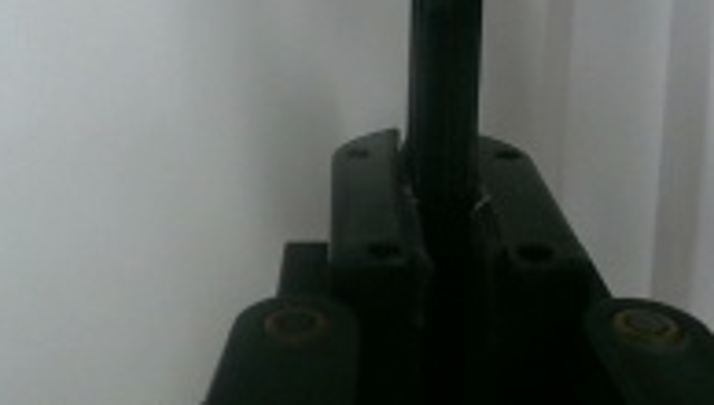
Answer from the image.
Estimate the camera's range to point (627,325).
7.7cm
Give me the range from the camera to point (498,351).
8.1cm
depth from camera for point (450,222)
9.3cm
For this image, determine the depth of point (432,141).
9.2cm
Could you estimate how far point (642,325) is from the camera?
7.7cm
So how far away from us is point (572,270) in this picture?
8.0cm
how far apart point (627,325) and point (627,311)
0.3cm
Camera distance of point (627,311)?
7.9cm
